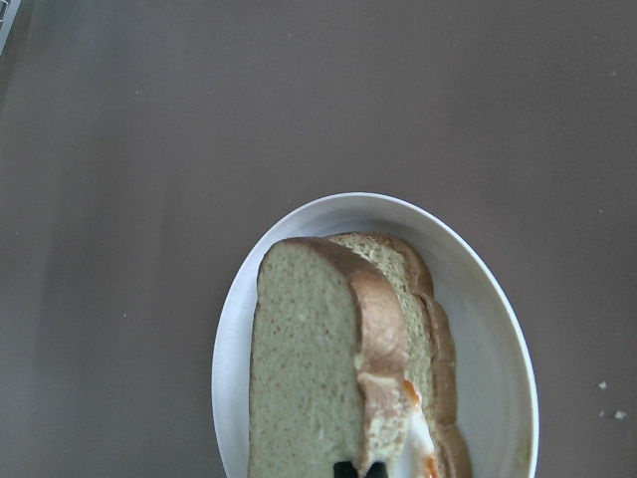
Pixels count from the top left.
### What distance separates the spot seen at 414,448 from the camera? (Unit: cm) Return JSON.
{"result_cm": 20.1}

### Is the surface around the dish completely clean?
No, there are a few small crumbs on it at the right.

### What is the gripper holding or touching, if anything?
Apparently a slice of bread

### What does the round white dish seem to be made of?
It looks like smooth ceramic or plastic.

